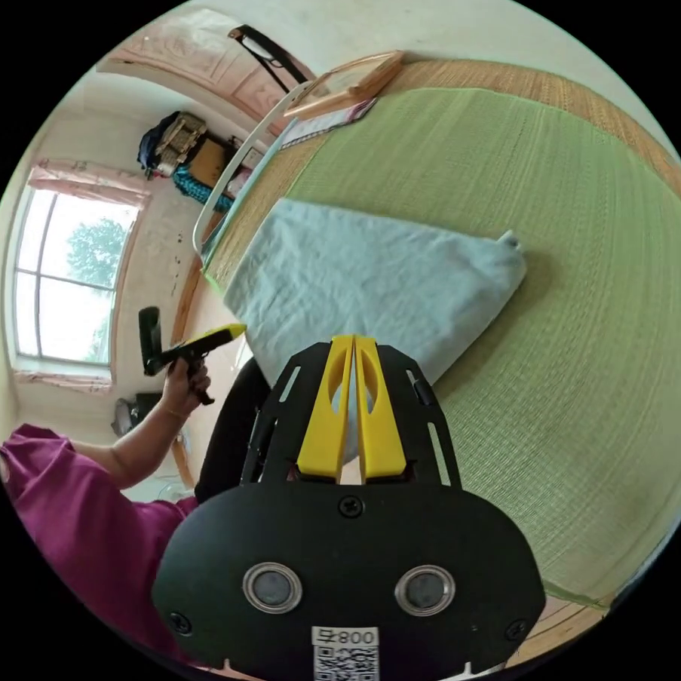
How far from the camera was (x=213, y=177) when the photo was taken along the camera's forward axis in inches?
62.44

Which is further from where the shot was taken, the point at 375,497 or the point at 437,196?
the point at 437,196

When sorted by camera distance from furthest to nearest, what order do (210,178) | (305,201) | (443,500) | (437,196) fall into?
1. (210,178)
2. (305,201)
3. (437,196)
4. (443,500)

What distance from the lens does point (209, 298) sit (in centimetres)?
231.6

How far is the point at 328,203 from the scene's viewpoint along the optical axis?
400mm

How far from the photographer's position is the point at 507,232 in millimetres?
208

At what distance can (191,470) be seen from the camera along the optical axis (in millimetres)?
2400

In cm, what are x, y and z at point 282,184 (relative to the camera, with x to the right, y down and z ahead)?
(-18.2, -47.2, 53.2)

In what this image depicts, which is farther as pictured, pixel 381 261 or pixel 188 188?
pixel 188 188

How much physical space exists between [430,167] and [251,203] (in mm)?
611

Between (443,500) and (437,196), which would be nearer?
(443,500)

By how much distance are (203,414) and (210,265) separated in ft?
6.977

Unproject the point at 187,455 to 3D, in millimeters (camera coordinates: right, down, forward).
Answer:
(-2399, 1742, 2506)

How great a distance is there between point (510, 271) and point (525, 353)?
98mm

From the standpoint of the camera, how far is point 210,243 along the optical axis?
761 millimetres

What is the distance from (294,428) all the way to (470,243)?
0.280 m

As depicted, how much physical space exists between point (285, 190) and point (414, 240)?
467mm

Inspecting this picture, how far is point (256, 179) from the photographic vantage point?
66.0 cm

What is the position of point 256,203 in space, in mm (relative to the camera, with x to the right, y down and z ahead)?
(-290, -458, 602)

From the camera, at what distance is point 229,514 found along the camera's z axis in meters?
0.040

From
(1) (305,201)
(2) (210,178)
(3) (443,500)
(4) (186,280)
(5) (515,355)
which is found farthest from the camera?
(4) (186,280)

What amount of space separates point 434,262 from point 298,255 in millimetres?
246

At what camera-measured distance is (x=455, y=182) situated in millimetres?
253
